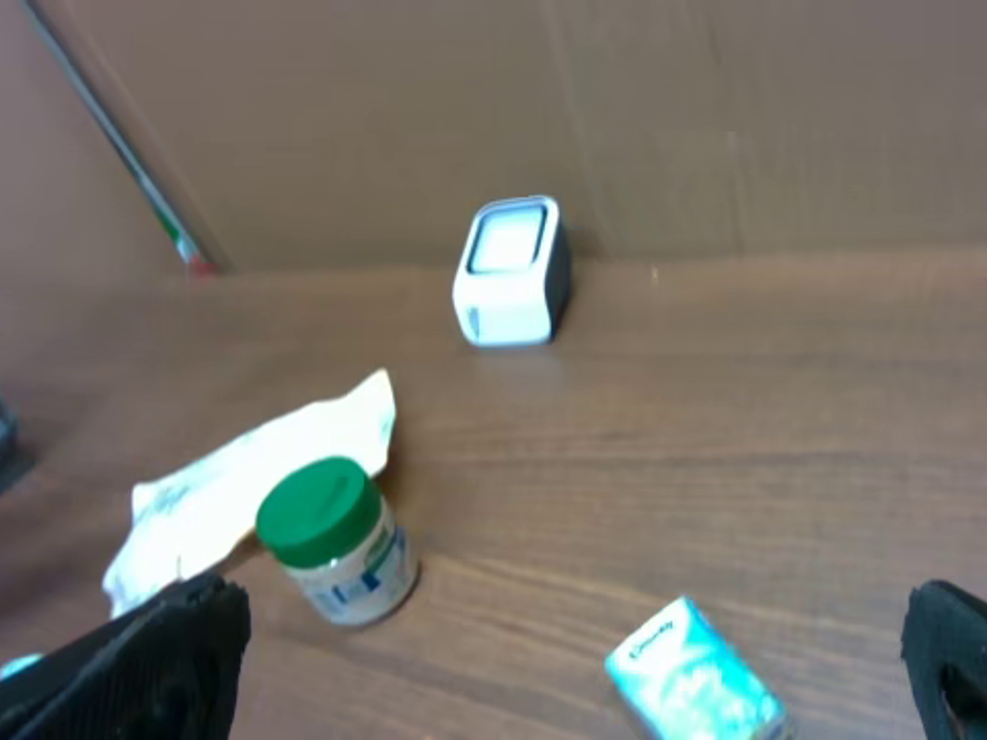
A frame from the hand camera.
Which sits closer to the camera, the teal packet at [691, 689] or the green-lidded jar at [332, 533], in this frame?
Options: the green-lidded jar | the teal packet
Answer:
the teal packet
